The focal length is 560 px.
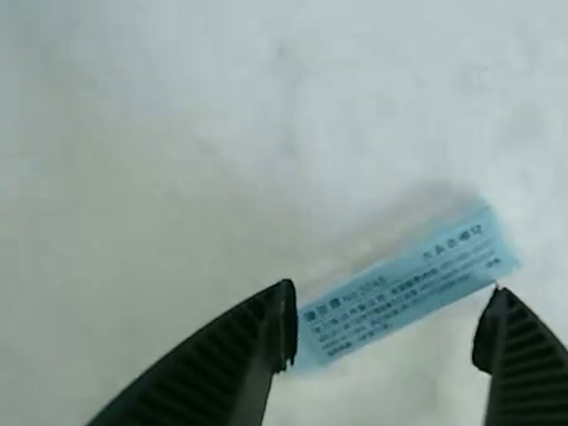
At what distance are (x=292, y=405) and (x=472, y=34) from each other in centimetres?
11.0

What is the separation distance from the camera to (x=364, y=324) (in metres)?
0.148

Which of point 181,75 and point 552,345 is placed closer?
point 552,345

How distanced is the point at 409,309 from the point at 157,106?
87 mm

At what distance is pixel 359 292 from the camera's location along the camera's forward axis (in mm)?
147

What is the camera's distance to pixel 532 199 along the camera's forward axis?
0.141 metres

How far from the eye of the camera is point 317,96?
0.147 m

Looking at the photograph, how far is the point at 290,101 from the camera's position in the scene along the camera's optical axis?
0.488 ft

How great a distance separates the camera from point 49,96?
0.526 ft

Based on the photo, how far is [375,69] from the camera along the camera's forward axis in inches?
5.63

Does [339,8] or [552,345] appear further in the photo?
[339,8]

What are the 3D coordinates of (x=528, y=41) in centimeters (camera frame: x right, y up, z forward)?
(6.0, 4.2, 13.6)

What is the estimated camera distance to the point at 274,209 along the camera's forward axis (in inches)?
6.04

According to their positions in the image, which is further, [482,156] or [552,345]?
[482,156]

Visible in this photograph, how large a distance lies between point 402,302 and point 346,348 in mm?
20

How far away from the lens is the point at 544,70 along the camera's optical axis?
0.447ft

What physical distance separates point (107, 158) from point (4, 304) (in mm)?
54

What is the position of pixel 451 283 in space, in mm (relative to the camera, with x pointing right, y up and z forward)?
(44, -18, 143)

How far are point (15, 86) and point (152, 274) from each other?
63 mm

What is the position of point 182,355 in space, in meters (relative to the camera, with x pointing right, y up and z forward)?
(-0.019, -0.028, 0.109)

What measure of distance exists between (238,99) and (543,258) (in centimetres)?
9.1
